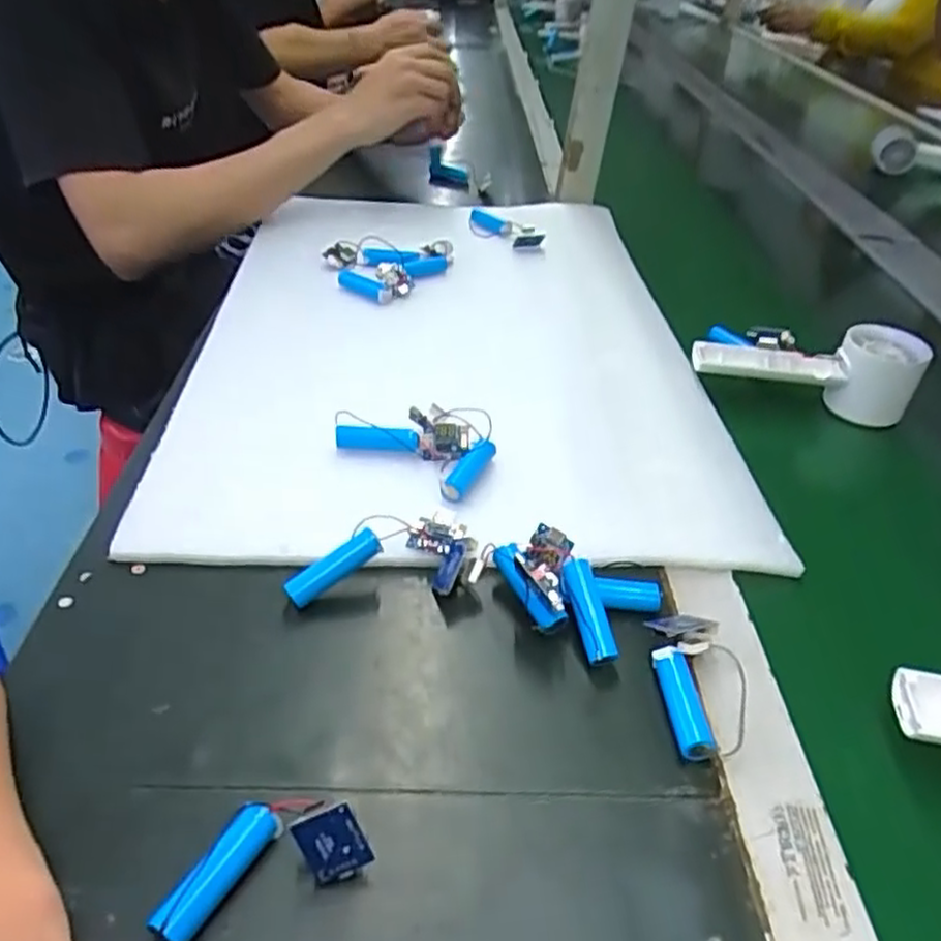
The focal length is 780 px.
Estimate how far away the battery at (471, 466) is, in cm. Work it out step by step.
Edge pixels: (490, 440), (445, 498)
Physical size ~ 4.3 cm
Size in pixels = sqrt((490 - 445)**2 + (498 - 440)**2) = 73 px
Distance = focal length * physical size / size in pixels = 780 * 4.3 / 73 = 45.9 cm
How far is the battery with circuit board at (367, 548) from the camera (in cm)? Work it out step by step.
Edge pixels: (283, 587), (467, 527)
Physical size ~ 9.8 cm
Size in pixels = sqrt((467 - 283)**2 + (587 - 527)**2) = 194 px
Distance = focal length * physical size / size in pixels = 780 * 9.8 / 194 = 39.4 cm
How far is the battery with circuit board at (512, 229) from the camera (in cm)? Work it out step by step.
Edge pixels: (469, 218), (542, 244)
Physical size ~ 7.8 cm
Size in pixels = sqrt((542 - 469)**2 + (244 - 218)**2) = 77 px
Distance = focal length * physical size / size in pixels = 780 * 7.8 / 77 = 79.0 cm
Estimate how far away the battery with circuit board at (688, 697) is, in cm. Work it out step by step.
Edge pixels: (682, 614), (724, 758)
Physical size ~ 6.7 cm
Size in pixels = sqrt((724 - 682)**2 + (758 - 614)**2) = 150 px
Distance = focal length * physical size / size in pixels = 780 * 6.7 / 150 = 34.8 cm
